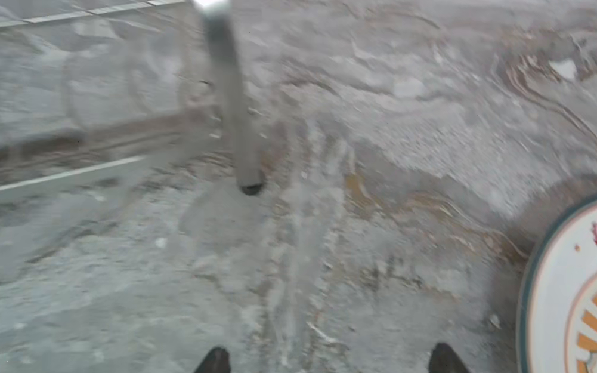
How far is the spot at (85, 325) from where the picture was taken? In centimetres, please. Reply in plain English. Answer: The camera is separated from the spot at (85, 325) by 23.5 centimetres.
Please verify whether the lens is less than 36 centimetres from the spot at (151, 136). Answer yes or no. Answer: yes
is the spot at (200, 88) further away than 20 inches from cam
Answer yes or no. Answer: no
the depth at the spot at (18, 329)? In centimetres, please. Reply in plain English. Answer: The spot at (18, 329) has a depth from the camera of 23.4 centimetres.
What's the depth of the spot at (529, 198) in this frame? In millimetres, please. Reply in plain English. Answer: Relative to the camera, the spot at (529, 198) sits at a depth of 259 millimetres.
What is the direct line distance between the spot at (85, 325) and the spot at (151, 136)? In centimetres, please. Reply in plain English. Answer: The Euclidean distance from the spot at (85, 325) to the spot at (151, 136) measures 10.8 centimetres.
